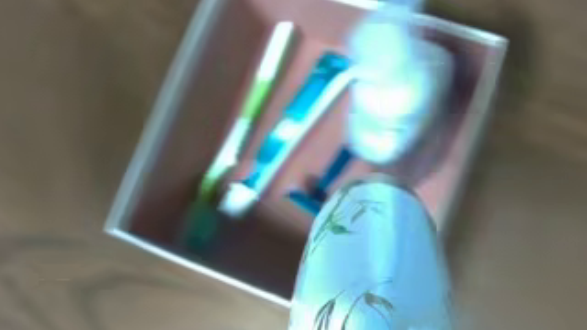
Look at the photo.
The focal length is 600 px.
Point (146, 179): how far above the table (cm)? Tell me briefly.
Its height is 8.4 cm.
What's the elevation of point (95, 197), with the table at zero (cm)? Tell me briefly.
It's 0.0 cm up.
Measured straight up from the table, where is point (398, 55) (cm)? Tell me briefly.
Its height is 16.0 cm.
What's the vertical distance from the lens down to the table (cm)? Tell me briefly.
It's 42.5 cm up.
